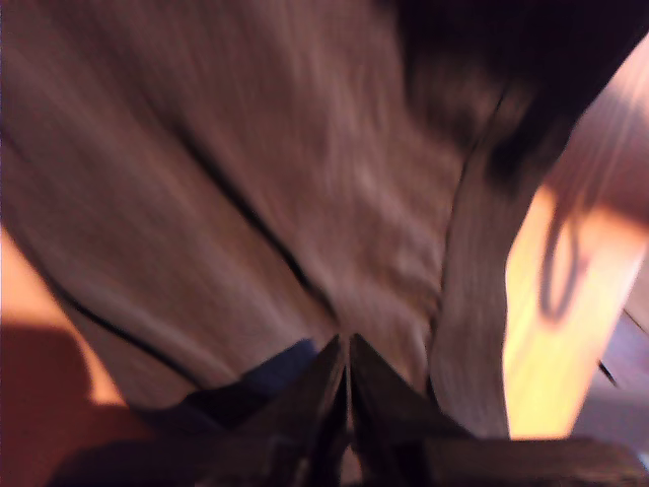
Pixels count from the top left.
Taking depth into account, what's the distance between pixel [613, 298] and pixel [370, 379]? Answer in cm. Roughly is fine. The distance is about 19 cm.
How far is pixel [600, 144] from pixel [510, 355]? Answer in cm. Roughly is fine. Approximately 12 cm.
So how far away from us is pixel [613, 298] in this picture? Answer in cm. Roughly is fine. 24 cm from the camera.
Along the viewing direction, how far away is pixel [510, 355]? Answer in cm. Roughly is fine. It's 20 cm away.
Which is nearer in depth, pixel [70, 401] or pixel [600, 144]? Pixel [70, 401] is nearer the lens.
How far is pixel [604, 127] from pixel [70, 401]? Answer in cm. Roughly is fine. I'd say 26 cm.
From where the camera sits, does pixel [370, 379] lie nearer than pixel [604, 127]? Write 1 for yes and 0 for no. 1
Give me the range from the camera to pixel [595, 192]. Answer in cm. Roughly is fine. Pixel [595, 192] sits about 23 cm away.
